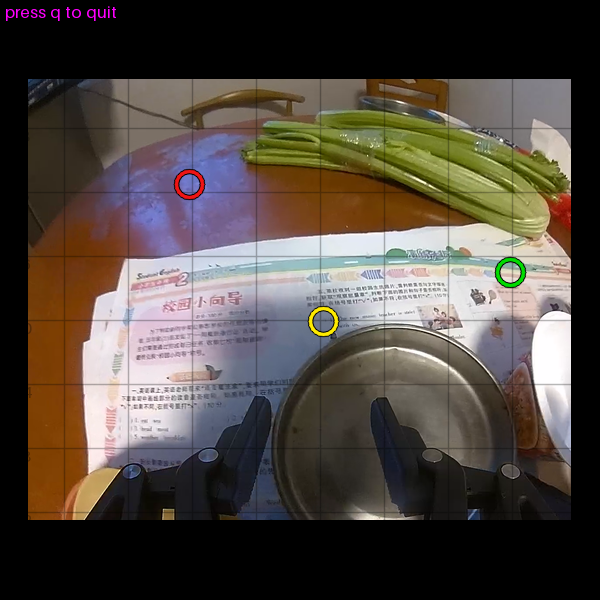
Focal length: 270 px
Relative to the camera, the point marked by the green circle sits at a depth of 210 mm.
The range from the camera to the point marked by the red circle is 297 mm.
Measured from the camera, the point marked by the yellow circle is 174 mm away.
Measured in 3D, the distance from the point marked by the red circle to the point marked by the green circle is 377 mm.
